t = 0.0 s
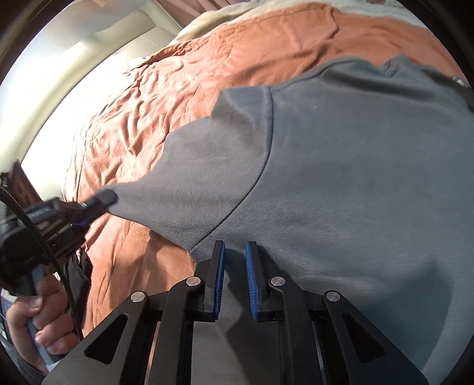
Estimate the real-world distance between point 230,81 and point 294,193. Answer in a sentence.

The distance from point 230,81 to point 294,193 is 18.2 centimetres.

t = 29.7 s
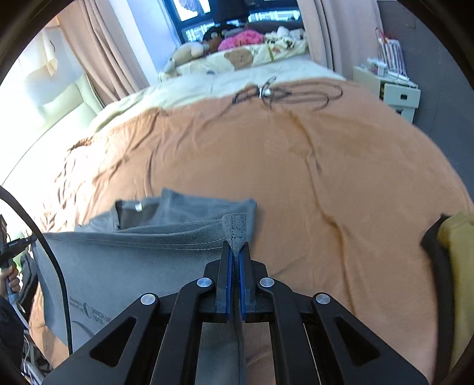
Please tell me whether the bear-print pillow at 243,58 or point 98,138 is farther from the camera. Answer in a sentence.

Comparing how far the bear-print pillow at 243,58 and point 98,138 are from the camera, the farther is the bear-print pillow at 243,58.

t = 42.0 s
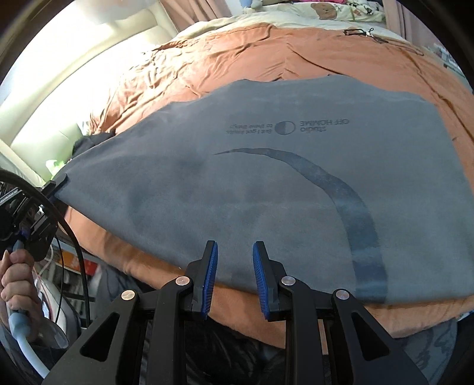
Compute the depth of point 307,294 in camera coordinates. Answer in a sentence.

From the viewpoint of this photo, point 307,294 is 7.1 centimetres away.

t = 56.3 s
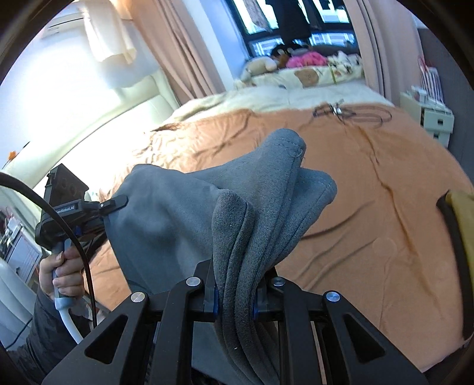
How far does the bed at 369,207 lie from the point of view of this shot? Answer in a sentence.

The camera is separated from the bed at 369,207 by 30.9 centimetres.

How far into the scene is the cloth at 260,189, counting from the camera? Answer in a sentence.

From the lens, the cloth at 260,189 is about 9.4 centimetres away.

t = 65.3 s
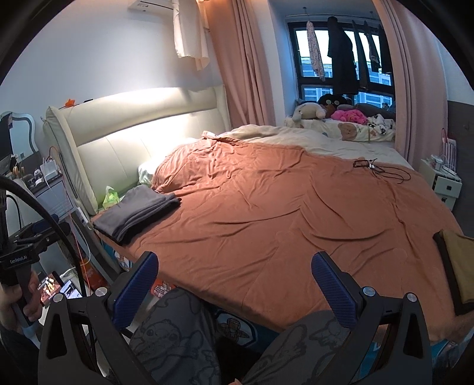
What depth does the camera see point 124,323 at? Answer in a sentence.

The z-distance from the camera to point 124,323 is 6.6 centimetres.

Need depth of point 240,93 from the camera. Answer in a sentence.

The estimated depth of point 240,93 from the camera is 172.1 centimetres.

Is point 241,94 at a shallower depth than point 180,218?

no

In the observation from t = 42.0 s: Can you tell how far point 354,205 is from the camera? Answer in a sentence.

The distance between the camera and point 354,205 comes out to 14.0 centimetres.

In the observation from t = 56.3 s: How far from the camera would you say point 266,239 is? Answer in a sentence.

From the lens, point 266,239 is about 8.1 centimetres away.

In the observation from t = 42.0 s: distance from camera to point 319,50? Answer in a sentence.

From where the picture was taken, point 319,50 is about 36.4 centimetres away.

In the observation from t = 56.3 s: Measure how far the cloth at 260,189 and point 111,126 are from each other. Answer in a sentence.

The segment joining the cloth at 260,189 and point 111,126 has a length of 141.2 centimetres.

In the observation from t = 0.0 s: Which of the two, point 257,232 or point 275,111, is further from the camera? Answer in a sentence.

Out of point 257,232 and point 275,111, the one further from the camera is point 275,111.

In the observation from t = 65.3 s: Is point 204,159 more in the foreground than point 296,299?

no

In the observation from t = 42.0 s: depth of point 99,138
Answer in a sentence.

The camera sees point 99,138 at a depth of 47.9 centimetres.

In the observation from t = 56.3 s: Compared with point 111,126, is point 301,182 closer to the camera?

yes

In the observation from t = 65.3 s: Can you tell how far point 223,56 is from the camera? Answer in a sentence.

The distance between the lens and point 223,56 is 157.2 centimetres.

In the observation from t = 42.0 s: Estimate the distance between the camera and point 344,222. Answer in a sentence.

From the lens, point 344,222 is about 13.8 centimetres away.

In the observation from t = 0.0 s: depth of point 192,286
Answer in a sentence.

From the lens, point 192,286 is about 7.4 centimetres away.

